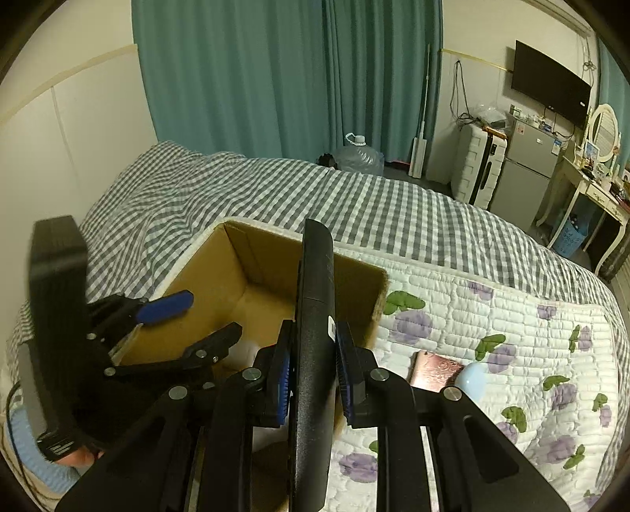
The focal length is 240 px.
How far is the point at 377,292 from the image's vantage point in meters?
0.215

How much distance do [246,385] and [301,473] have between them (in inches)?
1.61

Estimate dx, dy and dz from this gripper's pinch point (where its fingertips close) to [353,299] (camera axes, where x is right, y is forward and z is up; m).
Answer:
(0.038, 0.112, 0.002)

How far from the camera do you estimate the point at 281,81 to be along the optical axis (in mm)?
1164

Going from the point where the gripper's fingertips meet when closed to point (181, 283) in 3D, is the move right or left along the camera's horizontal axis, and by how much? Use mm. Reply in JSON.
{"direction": "left", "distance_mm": 132}

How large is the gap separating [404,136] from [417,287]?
195.6 centimetres

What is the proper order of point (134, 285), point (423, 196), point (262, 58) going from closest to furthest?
1. point (134, 285)
2. point (423, 196)
3. point (262, 58)

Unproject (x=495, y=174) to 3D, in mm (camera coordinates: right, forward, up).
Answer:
(1185, 1190, 591)

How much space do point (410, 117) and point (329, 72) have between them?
0.763 metres

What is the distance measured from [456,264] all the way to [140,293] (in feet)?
1.417

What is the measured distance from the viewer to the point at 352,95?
5.471 feet

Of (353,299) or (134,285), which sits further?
(134,285)

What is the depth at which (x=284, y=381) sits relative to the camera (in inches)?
2.94

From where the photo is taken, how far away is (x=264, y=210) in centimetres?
38.7

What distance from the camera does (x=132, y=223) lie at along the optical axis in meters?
0.381

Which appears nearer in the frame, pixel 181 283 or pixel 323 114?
pixel 181 283

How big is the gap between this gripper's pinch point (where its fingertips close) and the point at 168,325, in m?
0.167

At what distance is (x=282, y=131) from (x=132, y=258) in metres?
1.348

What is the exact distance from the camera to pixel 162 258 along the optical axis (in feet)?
0.991

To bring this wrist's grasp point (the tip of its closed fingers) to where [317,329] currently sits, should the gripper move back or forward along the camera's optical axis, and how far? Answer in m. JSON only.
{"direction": "back", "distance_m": 0.025}

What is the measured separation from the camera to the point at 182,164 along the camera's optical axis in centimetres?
62.3

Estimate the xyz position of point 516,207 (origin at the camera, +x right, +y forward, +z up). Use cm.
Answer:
(143.3, 125.3, 40.8)

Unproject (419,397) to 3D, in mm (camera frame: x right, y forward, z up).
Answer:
(34, 66, -43)

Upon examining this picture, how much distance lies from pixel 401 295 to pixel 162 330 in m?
0.266

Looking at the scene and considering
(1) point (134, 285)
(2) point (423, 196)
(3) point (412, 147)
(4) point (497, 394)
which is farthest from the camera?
(3) point (412, 147)

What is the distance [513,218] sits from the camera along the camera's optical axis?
1314 mm

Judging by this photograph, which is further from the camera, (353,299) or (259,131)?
(259,131)
